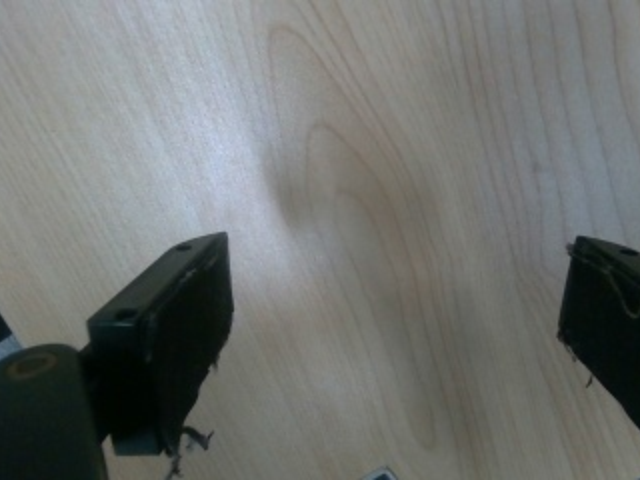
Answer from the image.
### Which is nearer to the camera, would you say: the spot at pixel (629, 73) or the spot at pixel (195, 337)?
The closer one is the spot at pixel (195, 337).

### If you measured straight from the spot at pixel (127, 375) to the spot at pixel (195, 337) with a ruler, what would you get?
Roughly 0.016 m.

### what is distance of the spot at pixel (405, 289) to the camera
Looks like 0.145 m.

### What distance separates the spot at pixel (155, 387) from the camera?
Around 0.069 m.

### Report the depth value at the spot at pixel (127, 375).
It's 0.068 m away.

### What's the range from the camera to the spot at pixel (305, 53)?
Looks like 0.126 m.

